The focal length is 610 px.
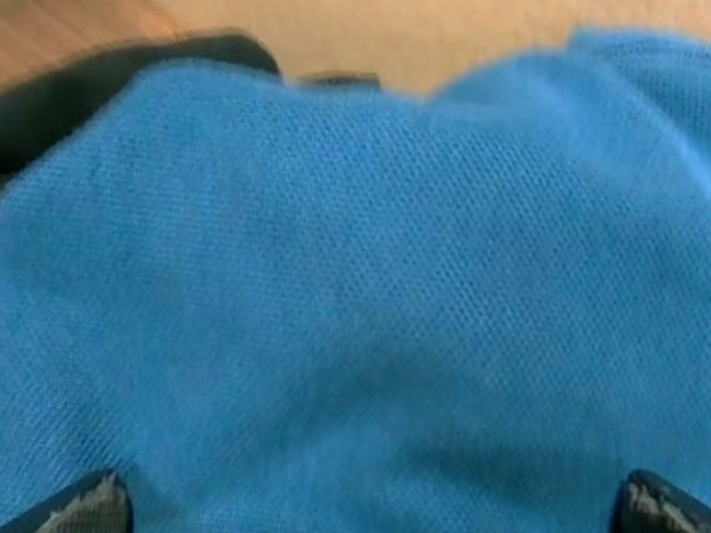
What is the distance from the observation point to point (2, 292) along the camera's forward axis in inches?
3.86

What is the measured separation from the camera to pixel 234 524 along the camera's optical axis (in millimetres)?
86

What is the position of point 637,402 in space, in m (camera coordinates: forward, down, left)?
(0.091, 0.021, -0.044)

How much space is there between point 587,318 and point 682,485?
3.3 centimetres

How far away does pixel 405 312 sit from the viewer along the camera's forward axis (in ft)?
0.292

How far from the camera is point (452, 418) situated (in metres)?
0.089

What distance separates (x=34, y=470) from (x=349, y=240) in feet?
0.195

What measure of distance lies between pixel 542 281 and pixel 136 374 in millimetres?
66

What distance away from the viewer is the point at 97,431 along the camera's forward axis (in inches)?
3.72

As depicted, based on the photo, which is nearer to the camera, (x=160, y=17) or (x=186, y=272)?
(x=186, y=272)

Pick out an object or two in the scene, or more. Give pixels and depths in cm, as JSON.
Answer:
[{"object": "blue cloth", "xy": [431, 324], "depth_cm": 8.9}]

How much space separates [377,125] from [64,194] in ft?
0.165

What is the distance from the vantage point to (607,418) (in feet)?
0.297

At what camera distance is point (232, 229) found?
9.2cm

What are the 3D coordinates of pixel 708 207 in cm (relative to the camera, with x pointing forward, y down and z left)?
(9.5, -1.0, -5.7)

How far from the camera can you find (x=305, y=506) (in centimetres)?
8.7
